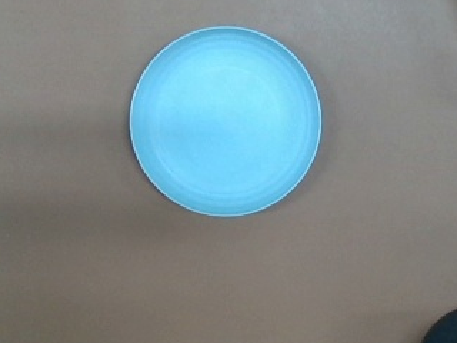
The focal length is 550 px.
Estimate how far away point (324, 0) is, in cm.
57.4
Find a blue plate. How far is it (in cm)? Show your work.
Location: (226, 119)
Edge pixels: (130, 122), (320, 122)
Size in pixels = 320 − 130 = 190 px
Physical size ≈ 20.2 cm
Depth = focal length × physical size / size in pixels = 550 × 20.2 / 190 = 58.5 cm
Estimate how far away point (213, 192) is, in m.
0.60
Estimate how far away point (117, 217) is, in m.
0.62
